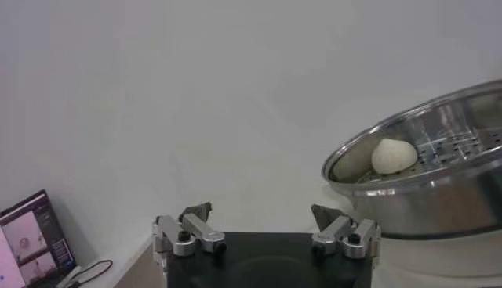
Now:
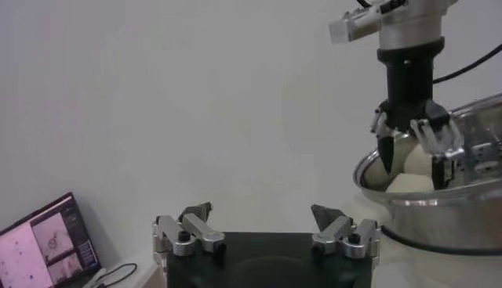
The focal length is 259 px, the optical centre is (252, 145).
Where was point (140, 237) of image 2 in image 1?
[117, 234]
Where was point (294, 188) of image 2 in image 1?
[271, 183]
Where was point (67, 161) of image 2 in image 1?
[39, 158]
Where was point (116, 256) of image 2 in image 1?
[92, 253]
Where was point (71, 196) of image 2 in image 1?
[44, 194]
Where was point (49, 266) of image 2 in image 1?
[20, 266]
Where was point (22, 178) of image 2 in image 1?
out of view
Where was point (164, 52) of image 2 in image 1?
[140, 47]
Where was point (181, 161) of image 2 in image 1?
[159, 157]
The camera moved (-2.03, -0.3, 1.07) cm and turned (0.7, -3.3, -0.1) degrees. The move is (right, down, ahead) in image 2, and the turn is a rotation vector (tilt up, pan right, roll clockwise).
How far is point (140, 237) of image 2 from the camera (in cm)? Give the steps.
Same point in image 1: (117, 234)
Lens distortion: small
Corrected for the turn = (117, 234) rotated by (-0.7, 3.3, 0.1) degrees = (135, 235)
Parallax in x = 135 - 140 = -5 px, too small to triangulate
Depth by eye: about 76.8 cm
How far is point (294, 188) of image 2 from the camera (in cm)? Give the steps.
Same point in image 1: (271, 183)
Lens distortion: small
Corrected for the turn = (271, 183) rotated by (-0.7, 3.3, 0.1) degrees = (286, 187)
Parallax in x = 286 - 294 = -8 px, too small to triangulate
Depth by eye: about 68.8 cm
